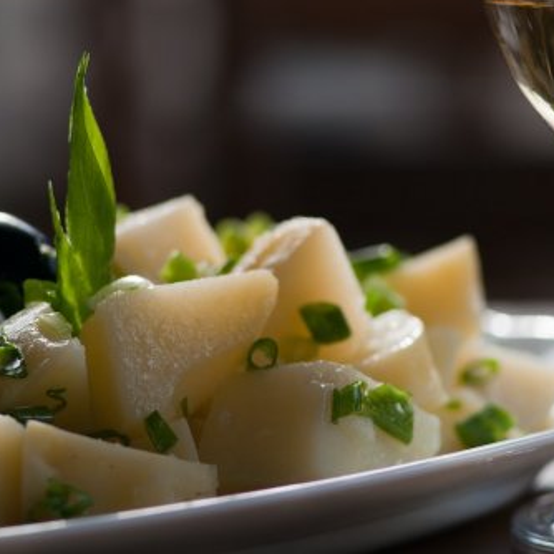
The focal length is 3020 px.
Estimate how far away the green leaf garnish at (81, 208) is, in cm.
53.5
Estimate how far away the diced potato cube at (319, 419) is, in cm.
52.6
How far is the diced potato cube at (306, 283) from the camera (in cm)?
56.7
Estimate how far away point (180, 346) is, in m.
0.52
